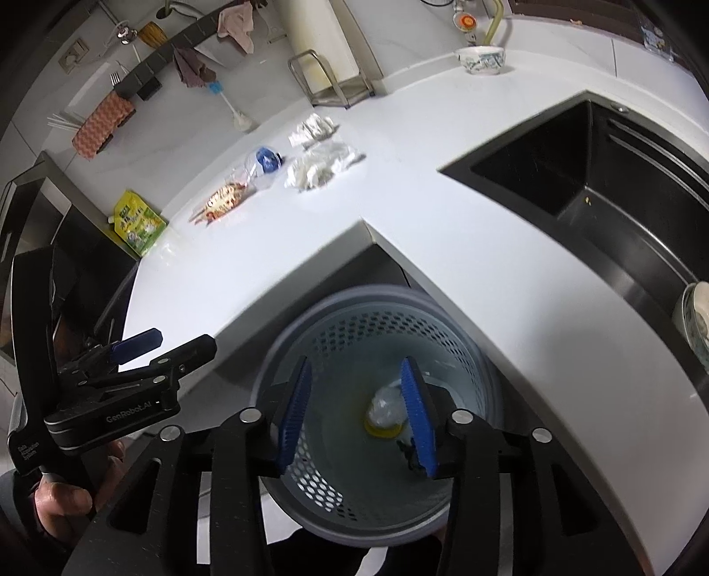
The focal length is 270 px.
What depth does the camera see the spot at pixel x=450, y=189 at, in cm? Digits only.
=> 23.3
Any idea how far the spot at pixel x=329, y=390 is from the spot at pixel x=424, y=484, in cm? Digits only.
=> 20.7
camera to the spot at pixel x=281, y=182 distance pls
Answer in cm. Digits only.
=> 39.1
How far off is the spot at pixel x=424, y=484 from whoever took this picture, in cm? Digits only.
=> 32.8
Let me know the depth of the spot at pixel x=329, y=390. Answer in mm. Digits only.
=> 399
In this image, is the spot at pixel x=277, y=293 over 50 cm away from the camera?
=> No
